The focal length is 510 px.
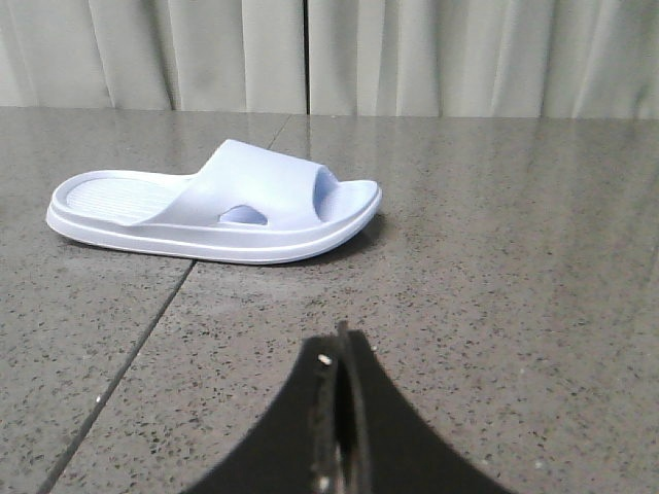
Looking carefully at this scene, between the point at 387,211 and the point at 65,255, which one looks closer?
the point at 65,255

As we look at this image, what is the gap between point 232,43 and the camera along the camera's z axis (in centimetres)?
71.7

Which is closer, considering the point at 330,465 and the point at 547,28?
the point at 330,465

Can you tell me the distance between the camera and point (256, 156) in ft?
1.187

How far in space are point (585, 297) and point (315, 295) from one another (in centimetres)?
15.7

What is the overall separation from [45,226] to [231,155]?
0.157 meters

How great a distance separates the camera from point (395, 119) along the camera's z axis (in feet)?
2.306

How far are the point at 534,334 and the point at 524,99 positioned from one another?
52.6 cm

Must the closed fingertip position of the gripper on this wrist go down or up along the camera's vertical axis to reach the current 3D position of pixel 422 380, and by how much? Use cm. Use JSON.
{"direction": "down", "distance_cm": 3.5}

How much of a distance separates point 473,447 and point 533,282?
14.2 cm

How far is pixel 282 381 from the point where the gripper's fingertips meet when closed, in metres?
0.125

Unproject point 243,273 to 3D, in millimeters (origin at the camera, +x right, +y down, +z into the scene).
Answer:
(-53, 24, 323)

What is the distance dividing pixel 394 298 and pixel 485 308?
0.051m

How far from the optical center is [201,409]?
21.9 cm

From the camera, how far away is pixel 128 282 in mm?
313

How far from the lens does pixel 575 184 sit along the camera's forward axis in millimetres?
467

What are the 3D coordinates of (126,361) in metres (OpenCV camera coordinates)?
(-0.097, 0.061, 0.248)

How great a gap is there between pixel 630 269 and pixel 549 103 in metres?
0.449

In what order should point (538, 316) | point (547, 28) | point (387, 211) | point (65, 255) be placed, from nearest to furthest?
point (538, 316) < point (65, 255) < point (387, 211) < point (547, 28)

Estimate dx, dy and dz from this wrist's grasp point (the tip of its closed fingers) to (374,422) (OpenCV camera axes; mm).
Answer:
(4, -3, -39)

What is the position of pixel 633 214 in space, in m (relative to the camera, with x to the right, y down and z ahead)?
(0.244, -0.016, 0.405)

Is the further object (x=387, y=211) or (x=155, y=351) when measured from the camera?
(x=387, y=211)

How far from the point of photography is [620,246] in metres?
0.356

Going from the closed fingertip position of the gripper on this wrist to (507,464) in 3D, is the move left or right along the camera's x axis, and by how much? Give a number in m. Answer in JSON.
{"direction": "right", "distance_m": 0.065}

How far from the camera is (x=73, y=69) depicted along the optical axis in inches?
29.05

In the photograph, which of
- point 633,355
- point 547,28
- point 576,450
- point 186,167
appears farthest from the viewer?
point 547,28

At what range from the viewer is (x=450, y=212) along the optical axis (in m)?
0.411
